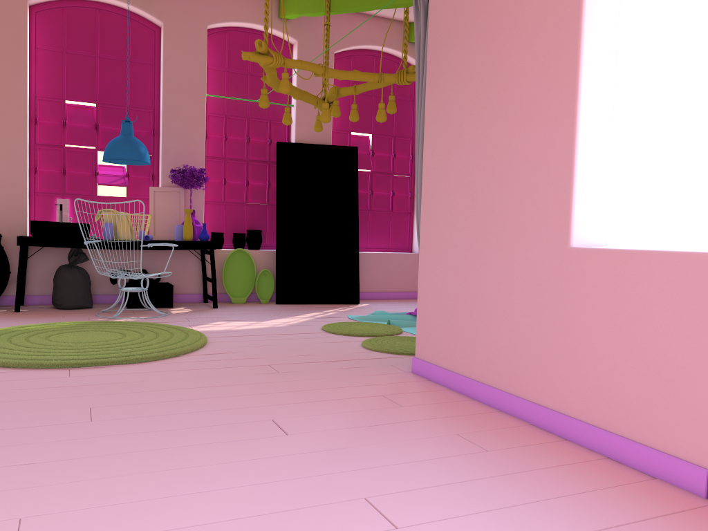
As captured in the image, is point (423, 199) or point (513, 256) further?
point (423, 199)

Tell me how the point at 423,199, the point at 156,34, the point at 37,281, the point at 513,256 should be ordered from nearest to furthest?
the point at 513,256 → the point at 423,199 → the point at 37,281 → the point at 156,34

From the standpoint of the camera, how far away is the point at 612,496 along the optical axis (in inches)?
90.4

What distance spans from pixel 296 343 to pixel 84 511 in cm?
330

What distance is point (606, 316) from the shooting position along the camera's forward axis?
2.76 metres

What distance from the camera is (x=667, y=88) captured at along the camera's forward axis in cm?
327

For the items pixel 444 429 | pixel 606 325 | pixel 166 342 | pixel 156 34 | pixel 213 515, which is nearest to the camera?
pixel 213 515

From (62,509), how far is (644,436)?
2.25m

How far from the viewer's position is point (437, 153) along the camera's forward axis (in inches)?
159

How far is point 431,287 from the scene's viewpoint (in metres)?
4.09

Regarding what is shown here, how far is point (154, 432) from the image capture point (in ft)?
9.38

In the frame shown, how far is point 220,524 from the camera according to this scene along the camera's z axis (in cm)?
198

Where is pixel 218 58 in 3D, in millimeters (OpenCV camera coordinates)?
(-1808, -2865, 8203)

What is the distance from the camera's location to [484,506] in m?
2.18

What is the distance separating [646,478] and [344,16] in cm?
774

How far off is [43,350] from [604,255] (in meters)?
3.78

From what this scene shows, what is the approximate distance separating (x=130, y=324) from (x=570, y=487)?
4420mm

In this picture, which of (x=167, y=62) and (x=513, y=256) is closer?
(x=513, y=256)

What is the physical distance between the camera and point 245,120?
841cm

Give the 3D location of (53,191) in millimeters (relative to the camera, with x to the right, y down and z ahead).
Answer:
(-3669, -994, 7488)

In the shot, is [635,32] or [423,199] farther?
[423,199]

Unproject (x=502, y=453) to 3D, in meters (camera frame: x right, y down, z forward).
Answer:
(0.66, 0.81, 2.73)

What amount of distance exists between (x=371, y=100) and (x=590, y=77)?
6.51m
